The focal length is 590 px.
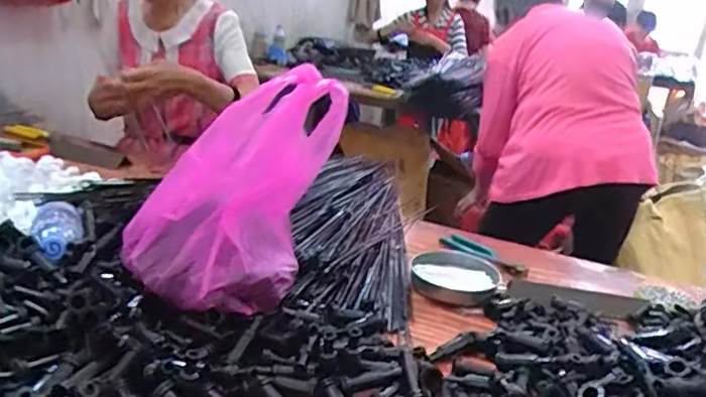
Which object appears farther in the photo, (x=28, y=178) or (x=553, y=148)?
(x=553, y=148)

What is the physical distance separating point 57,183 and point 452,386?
77.8 cm

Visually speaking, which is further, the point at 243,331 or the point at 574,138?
the point at 574,138

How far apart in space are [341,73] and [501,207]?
4.283ft

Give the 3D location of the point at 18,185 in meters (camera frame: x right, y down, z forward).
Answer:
(-0.558, -0.021, 0.979)

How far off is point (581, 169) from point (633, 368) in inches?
31.98

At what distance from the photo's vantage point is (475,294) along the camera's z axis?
819 mm

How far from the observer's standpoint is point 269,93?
595 millimetres

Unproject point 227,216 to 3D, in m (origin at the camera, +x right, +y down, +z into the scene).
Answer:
(-0.148, 0.021, 0.693)

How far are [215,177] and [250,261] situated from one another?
102 millimetres

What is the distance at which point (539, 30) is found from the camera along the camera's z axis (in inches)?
58.52

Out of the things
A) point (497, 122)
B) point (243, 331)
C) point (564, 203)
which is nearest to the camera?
point (243, 331)

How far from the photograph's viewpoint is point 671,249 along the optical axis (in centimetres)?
179.5

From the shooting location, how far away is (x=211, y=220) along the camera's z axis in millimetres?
694

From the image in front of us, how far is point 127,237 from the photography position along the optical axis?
0.726 metres

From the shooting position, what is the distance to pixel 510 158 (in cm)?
144.2

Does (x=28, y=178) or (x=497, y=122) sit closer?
(x=28, y=178)

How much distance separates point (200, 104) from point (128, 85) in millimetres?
167

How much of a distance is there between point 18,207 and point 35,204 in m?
0.026

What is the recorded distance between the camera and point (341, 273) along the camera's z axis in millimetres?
794

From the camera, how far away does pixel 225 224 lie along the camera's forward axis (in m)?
0.696

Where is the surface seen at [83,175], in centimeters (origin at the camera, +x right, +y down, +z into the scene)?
(-49.5, -4.2, 107.8)

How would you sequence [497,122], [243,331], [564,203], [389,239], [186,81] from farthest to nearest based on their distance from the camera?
[497,122] → [564,203] → [186,81] → [389,239] → [243,331]
